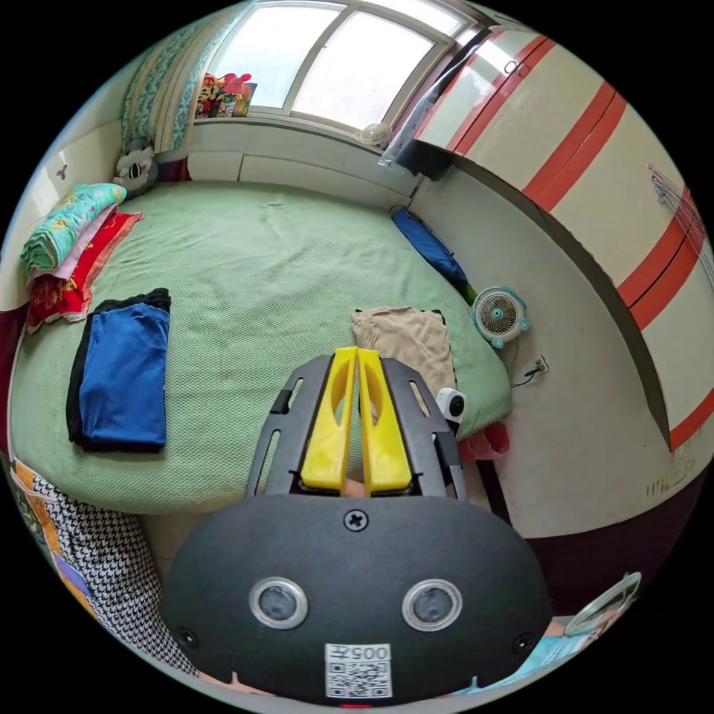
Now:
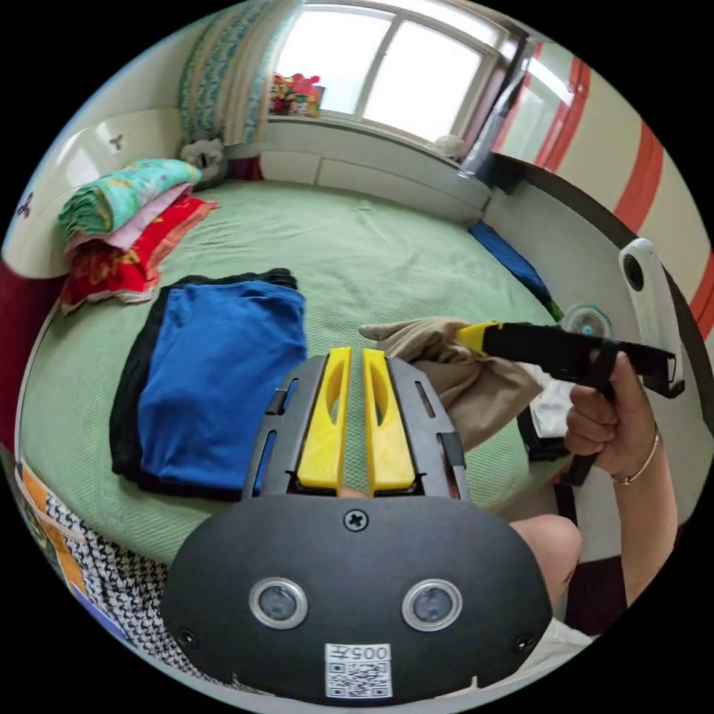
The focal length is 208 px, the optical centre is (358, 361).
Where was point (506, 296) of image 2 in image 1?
[400, 282]
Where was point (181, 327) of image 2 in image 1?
[98, 343]
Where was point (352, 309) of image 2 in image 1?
[214, 312]
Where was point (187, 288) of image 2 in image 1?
[101, 315]
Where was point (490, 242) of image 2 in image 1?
[409, 228]
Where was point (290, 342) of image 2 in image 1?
[153, 347]
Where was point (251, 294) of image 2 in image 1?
[136, 314]
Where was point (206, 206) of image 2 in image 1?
[131, 219]
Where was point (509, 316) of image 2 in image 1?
[393, 302]
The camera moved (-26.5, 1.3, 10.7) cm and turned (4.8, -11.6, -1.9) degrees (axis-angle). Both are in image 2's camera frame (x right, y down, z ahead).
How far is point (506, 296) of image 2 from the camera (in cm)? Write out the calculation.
Match in image 1: (400, 282)
Lens distortion: too large to triangulate
Estimated depth ~ 75.0 cm
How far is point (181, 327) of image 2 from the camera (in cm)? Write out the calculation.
Match in image 1: (98, 343)
Lens distortion: too large to triangulate
Estimated depth ~ 23.6 cm
